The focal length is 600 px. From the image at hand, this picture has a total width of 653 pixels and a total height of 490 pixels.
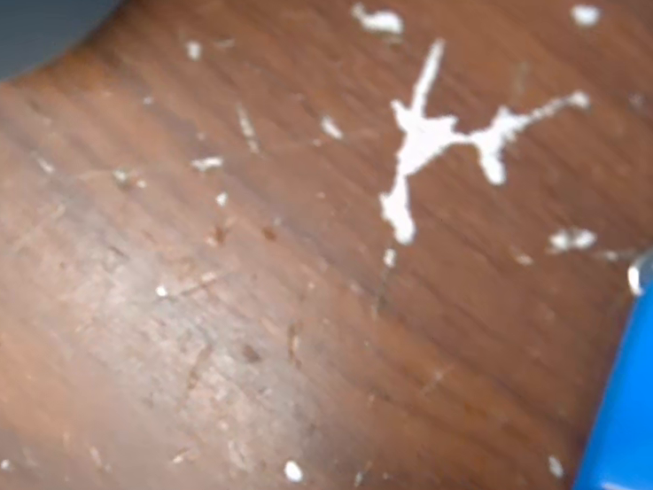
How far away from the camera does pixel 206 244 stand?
0.10 meters

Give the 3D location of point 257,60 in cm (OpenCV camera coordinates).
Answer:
(-1.1, -2.7, 9.9)

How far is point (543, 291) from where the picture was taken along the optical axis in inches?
3.68

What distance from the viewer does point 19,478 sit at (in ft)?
0.36

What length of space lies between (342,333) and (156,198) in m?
0.04

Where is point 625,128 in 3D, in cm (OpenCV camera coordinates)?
(4.5, -1.6, 9.1)

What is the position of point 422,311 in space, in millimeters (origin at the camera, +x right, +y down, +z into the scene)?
(16, 11, 97)

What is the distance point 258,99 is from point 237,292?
0.03 m

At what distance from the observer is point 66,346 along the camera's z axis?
0.11 meters

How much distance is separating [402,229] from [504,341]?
0.077 feet

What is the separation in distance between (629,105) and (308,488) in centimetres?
7.7

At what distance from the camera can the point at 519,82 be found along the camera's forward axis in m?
0.09

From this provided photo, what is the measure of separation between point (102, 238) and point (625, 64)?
8.8cm

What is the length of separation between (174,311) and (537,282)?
6.1cm

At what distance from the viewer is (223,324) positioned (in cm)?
10.2

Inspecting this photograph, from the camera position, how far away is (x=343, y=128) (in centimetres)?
9.8

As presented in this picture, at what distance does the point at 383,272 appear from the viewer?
0.10m

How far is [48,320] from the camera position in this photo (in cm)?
10.8
